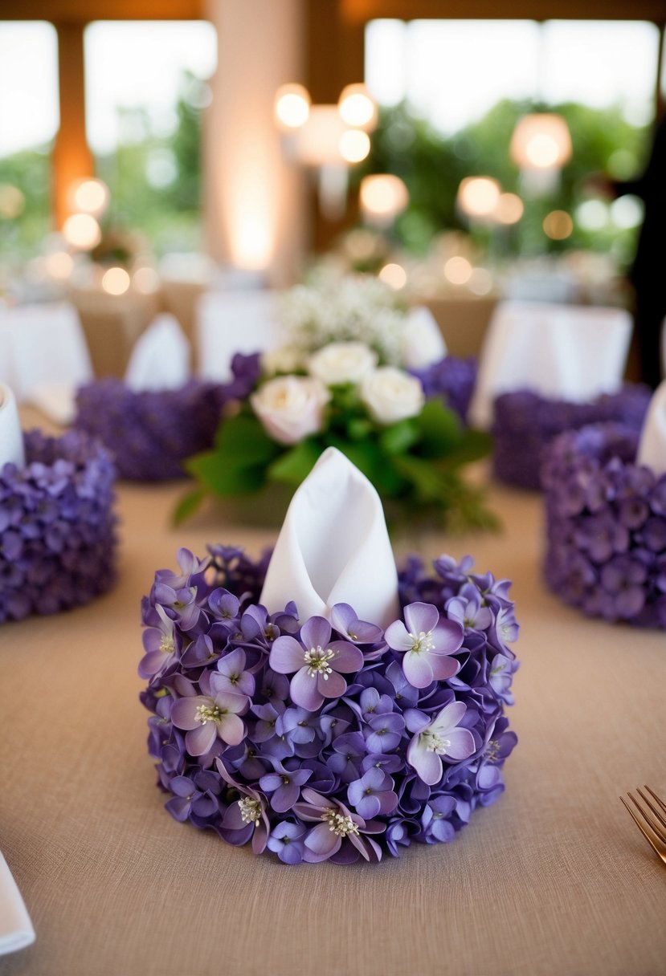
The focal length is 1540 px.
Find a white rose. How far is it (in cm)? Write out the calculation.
Location: (290, 407)
Edges: (257, 416), (330, 396)
Size in the image = √((330 − 257)² + (416 − 396)²) = 76 px
Actual size ≈ 5.5 cm
Distance from the camera = focal length × actual size ÷ size in the image = 1540 × 5.5 ÷ 76 = 111.4 cm
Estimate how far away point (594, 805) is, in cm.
81.7
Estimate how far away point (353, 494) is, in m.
0.840
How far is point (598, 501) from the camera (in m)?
1.005
